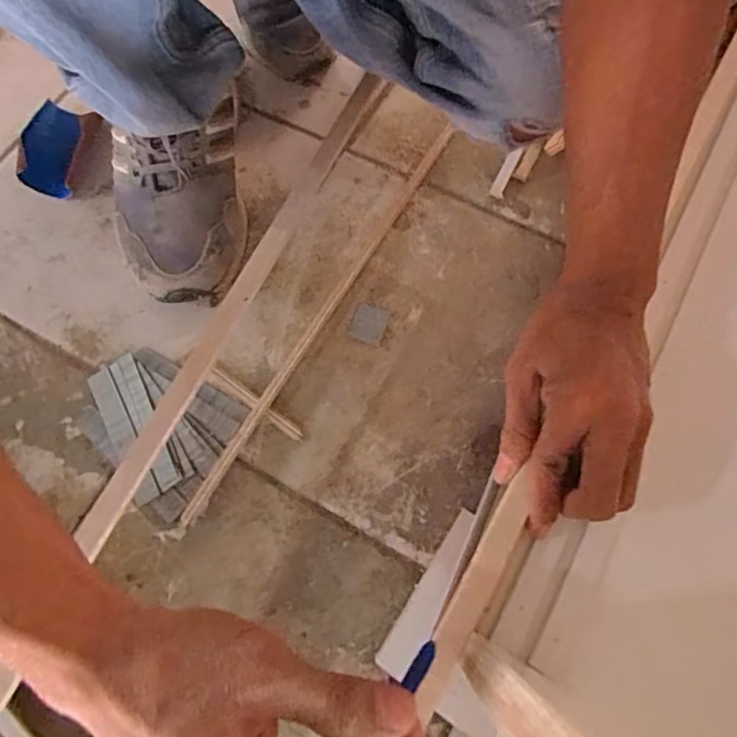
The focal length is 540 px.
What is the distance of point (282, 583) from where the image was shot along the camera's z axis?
40.5cm

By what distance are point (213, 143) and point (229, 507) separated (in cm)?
29.9

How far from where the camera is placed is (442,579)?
398 mm

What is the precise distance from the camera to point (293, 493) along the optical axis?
42.6 centimetres

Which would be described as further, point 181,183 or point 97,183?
point 97,183

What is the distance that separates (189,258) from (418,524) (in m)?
0.278

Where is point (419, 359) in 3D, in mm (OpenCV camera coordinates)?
(42, -9, 454)

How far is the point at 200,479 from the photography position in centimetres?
42.8

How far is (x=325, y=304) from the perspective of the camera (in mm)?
470

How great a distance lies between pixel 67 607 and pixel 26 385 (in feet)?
0.987

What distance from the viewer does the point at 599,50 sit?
0.264 m

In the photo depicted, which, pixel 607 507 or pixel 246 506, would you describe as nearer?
pixel 607 507

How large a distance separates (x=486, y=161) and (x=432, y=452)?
28.3 cm

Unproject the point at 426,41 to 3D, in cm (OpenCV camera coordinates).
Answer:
(3.8, -22.0, 34.7)

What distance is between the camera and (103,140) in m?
0.517

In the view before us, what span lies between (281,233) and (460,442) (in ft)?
0.704

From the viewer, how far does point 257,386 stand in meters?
0.450

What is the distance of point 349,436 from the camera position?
17.18 inches

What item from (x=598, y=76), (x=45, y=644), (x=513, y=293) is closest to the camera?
(x=45, y=644)

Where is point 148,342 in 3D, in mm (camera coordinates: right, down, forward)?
(-191, -24, 469)

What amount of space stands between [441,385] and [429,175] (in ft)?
0.680

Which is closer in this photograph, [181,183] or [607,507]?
[607,507]

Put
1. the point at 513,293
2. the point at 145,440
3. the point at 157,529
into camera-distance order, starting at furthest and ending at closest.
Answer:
the point at 513,293 → the point at 157,529 → the point at 145,440
